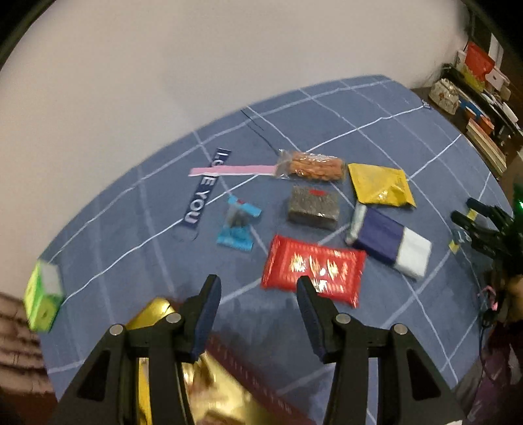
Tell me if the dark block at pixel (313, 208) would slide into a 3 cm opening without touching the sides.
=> No
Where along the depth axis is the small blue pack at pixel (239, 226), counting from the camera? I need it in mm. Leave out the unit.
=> 228
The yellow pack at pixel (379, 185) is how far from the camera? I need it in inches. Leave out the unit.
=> 8.8
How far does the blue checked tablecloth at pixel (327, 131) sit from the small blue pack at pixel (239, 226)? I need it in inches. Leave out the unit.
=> 8.9
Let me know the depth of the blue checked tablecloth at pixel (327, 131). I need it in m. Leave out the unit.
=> 0.301
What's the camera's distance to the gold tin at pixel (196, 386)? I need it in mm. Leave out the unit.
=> 157
